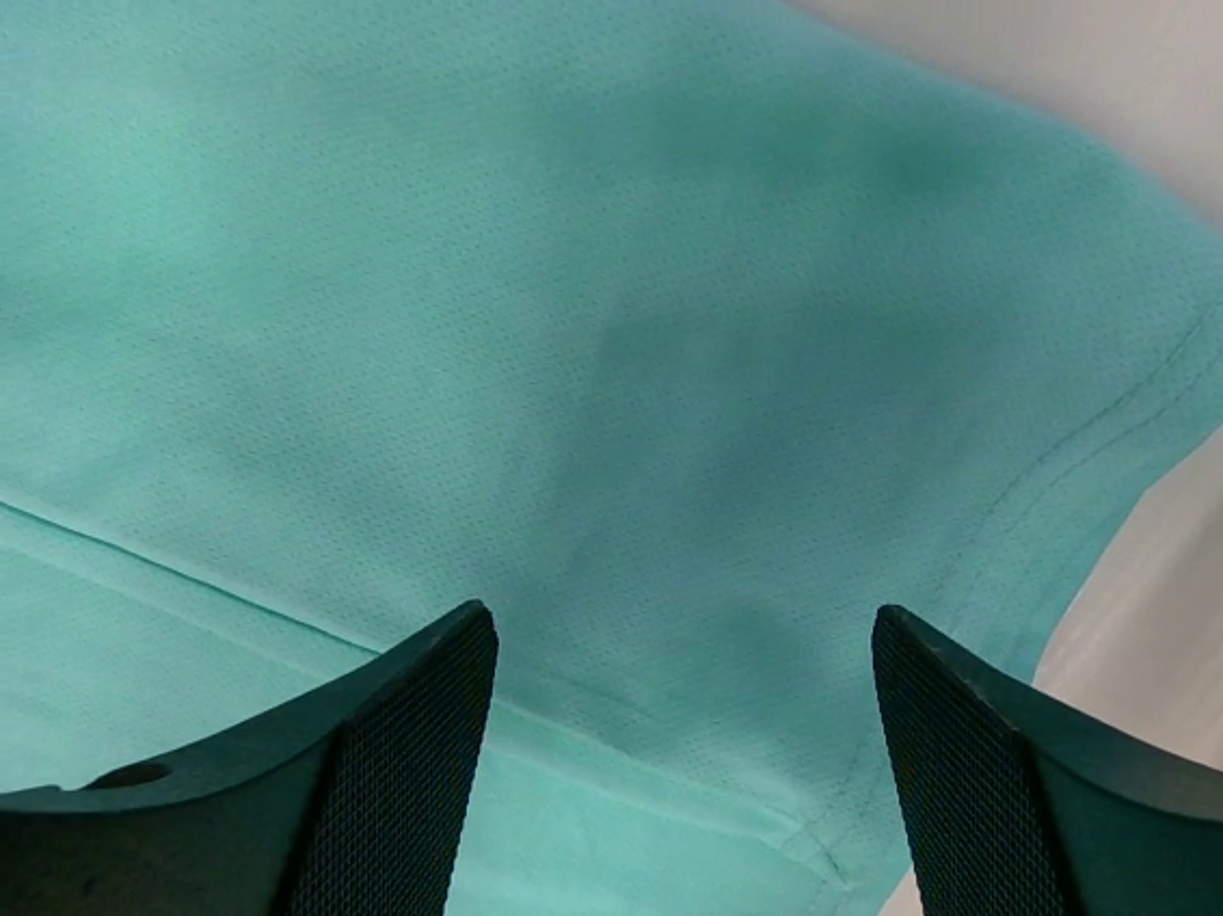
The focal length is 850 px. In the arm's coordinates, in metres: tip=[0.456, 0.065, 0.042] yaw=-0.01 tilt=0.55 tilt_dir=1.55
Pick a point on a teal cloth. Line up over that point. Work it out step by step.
Teal cloth: at (688, 333)
Going straight down, the gripper lands at: (679, 574)
Offset right in the image ≈ 0.002 m
Offset up in the image ≈ 0.048 m
Image right, in the arm's axes = (cos(yaw), sin(yaw)) = (cos(-0.01), sin(-0.01)) = (1.000, -0.010)
Image up, in the arm's axes = (-sin(yaw), cos(yaw)) = (0.010, 1.000)
Move = offset right × image right + offset up × image up = 0.002 × (1.000, -0.010) + 0.048 × (0.010, 1.000) = (0.002, 0.048) m
Goal = tip + move = (0.456, 0.065) + (0.002, 0.048) = (0.458, 0.113) m
Length of the move = √(0.002² + 0.048²) = 0.048 m
Lined up before moving (within 0.02 m)? 0.048 ≥ 0.02, so no
